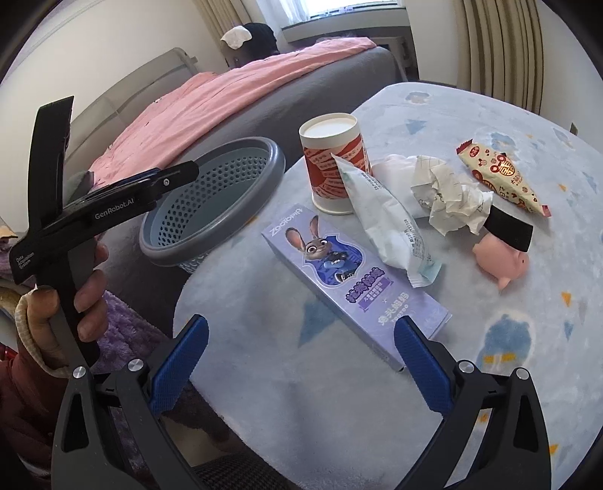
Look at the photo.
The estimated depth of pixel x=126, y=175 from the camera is 15.7 in.
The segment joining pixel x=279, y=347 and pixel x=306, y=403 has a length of 1.9 in.
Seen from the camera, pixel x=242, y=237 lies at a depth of 9.7 in.
